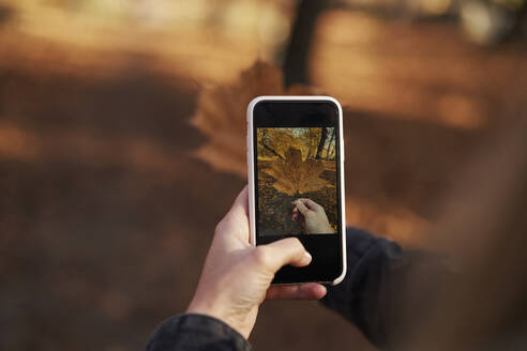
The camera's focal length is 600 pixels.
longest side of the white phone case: 0.149 m
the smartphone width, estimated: 0.071 m
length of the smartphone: 0.142 m
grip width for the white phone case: 0.074 m
